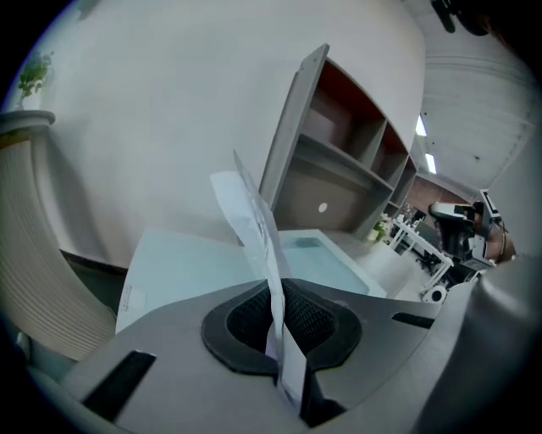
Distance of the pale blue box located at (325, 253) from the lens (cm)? Roughly 40.8cm.
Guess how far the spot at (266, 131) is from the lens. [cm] The depth is 34.8cm.
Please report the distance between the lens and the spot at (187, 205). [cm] The depth is 38.4cm.
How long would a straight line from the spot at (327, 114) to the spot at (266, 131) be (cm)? Looks like 24.2cm.
